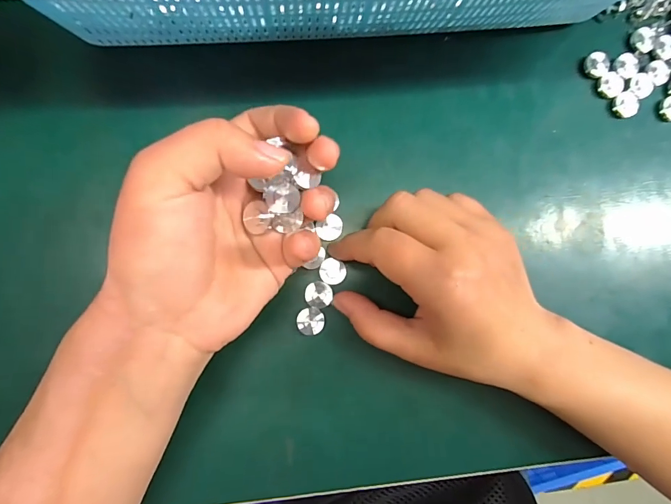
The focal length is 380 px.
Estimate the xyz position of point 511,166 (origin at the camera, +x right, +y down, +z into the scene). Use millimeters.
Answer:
(111, -54, 234)

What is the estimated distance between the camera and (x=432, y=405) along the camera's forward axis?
0.225 meters

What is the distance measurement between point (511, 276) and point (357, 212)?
9.2 cm

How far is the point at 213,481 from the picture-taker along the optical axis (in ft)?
0.713

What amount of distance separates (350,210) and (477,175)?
8.3 cm

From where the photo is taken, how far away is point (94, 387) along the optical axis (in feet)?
0.479

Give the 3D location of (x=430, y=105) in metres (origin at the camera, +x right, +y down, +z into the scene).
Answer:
(0.059, -0.092, 0.236)

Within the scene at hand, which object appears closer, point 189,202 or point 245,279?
point 189,202

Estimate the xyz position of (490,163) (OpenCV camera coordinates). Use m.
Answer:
(0.097, -0.055, 0.234)

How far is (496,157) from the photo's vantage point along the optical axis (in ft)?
0.771

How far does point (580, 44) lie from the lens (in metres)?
0.242

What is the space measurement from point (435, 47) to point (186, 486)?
29.5 centimetres

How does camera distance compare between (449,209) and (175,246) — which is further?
(449,209)

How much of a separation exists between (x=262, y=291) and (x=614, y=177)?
0.753 feet

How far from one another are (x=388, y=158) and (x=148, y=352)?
162 millimetres

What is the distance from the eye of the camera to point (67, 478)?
0.154 meters

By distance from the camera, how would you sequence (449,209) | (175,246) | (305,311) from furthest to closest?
(305,311)
(449,209)
(175,246)

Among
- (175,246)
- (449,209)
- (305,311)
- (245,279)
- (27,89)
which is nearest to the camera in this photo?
(175,246)

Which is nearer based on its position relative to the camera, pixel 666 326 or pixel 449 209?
pixel 449 209

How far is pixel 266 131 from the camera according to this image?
17.6cm

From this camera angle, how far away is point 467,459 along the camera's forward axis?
23.8 cm

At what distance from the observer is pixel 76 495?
0.158 m

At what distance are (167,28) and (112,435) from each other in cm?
18.9
